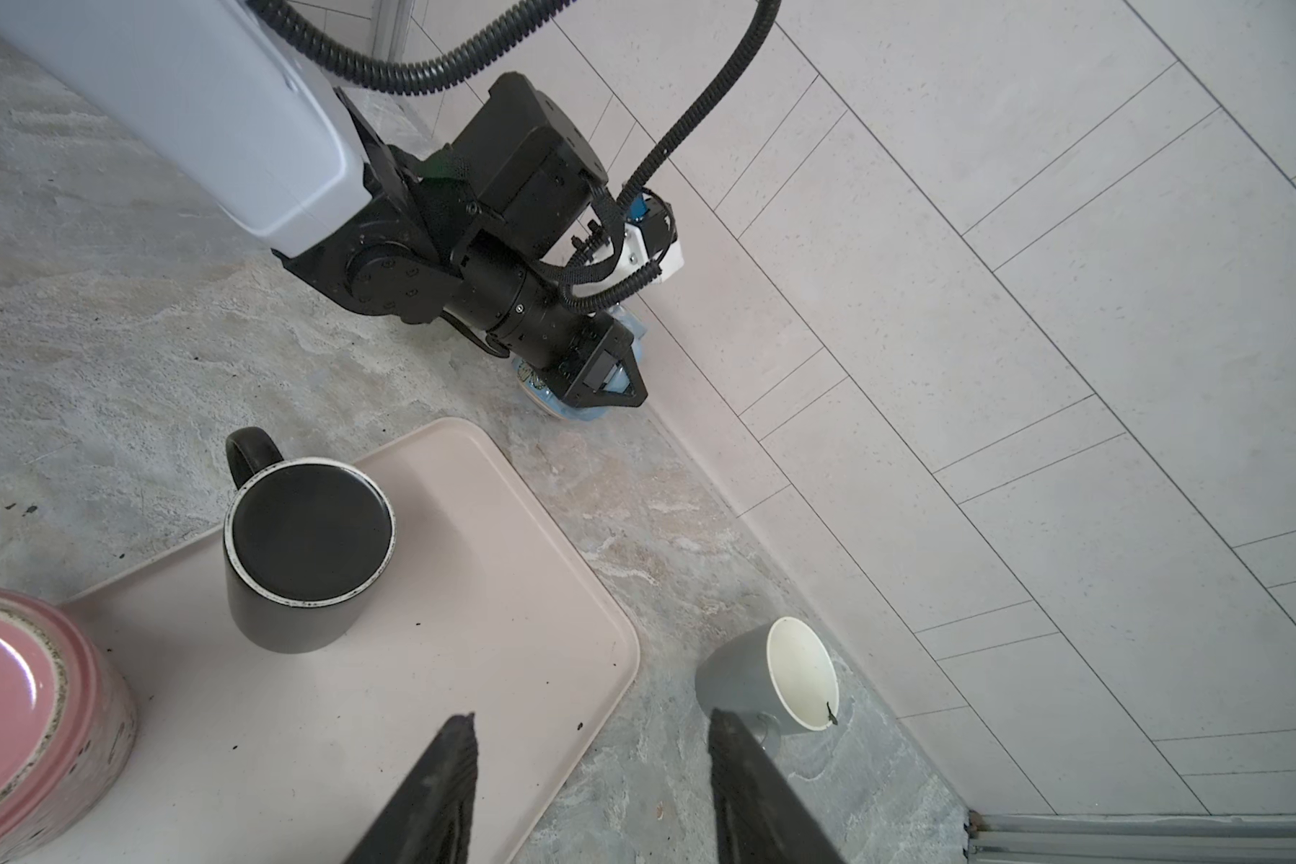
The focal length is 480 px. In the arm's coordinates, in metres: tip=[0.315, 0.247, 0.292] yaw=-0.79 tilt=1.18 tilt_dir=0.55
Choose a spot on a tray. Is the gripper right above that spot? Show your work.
Tray: pixel (281, 745)
Going straight down, the gripper lands at: (351, 826)
Gap right in the image ~ -0.049 m
Gap up in the image ~ 0.036 m
Image right, in the arm's axes = (cos(yaw), sin(yaw)) = (cos(-0.79), sin(-0.79)) = (0.704, -0.710)
Image up, in the arm's axes = (-sin(yaw), cos(yaw)) = (0.710, 0.704)
Move = gap right * image right + gap up * image up = -0.049 * (0.704, -0.710) + 0.036 * (0.710, 0.704) = (-0.009, 0.060) m
Goal = tip + move = (0.315, 0.247) + (-0.009, 0.060) = (0.306, 0.307) m
Distance to move = sqrt((-0.009)**2 + 0.060**2) = 0.061 m
Lined up (within 0.02 m)? 0.061 >= 0.02, so no
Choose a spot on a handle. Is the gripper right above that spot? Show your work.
Handle: pixel (252, 451)
Going straight down, the gripper lands at: (351, 826)
Gap right in the image ~ -0.110 m
Gap up in the image ~ 0.158 m
Image right, in the arm's axes = (cos(yaw), sin(yaw)) = (cos(-0.79), sin(-0.79)) = (0.704, -0.710)
Image up, in the arm's axes = (-sin(yaw), cos(yaw)) = (0.710, 0.704)
Move = gap right * image right + gap up * image up = -0.110 * (0.704, -0.710) + 0.158 * (0.710, 0.704) = (0.035, 0.189) m
Goal = tip + move = (0.315, 0.247) + (0.035, 0.189) = (0.350, 0.436) m
Distance to move = sqrt(0.035**2 + 0.189**2) = 0.192 m
Lined up (within 0.02 m)? 0.192 >= 0.02, so no
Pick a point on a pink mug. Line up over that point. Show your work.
Pink mug: pixel (27, 697)
Going straight down, the gripper lands at: (351, 826)
Gap right in the image ~ -0.131 m
Gap up in the image ~ 0.026 m
Image right, in the arm's axes = (cos(yaw), sin(yaw)) = (cos(-0.79), sin(-0.79)) = (0.704, -0.710)
Image up, in the arm's axes = (-sin(yaw), cos(yaw)) = (0.710, 0.704)
Move = gap right * image right + gap up * image up = -0.131 * (0.704, -0.710) + 0.026 * (0.710, 0.704) = (-0.074, 0.111) m
Goal = tip + move = (0.315, 0.247) + (-0.074, 0.111) = (0.241, 0.358) m
Distance to move = sqrt((-0.074)**2 + 0.111**2) = 0.133 m
Lined up before moving (within 0.02 m)? 0.133 >= 0.02, so no
